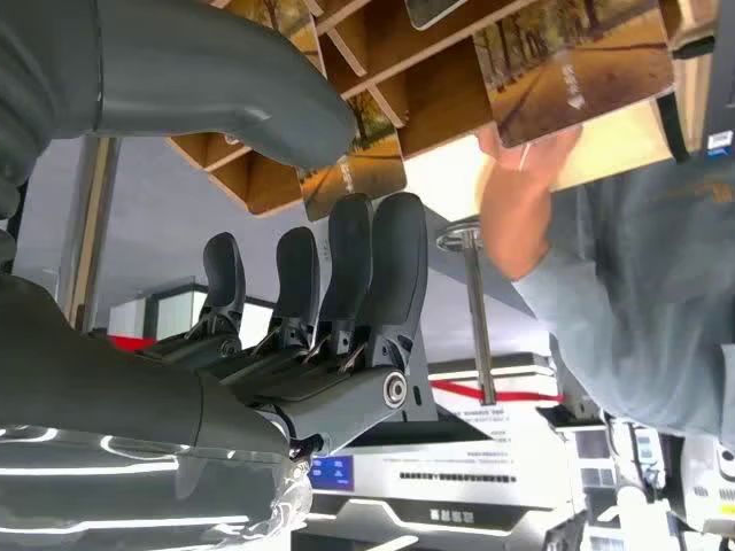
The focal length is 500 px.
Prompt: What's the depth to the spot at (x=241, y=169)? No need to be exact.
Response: 24cm.

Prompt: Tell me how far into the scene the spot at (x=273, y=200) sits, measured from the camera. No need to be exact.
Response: 24cm.

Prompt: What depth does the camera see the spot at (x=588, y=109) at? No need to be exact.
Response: 15cm.

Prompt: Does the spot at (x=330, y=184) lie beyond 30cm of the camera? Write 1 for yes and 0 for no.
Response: 0

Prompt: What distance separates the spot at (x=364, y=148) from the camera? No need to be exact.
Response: 20cm.

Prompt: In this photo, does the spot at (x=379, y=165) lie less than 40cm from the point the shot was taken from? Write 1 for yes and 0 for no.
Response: 1

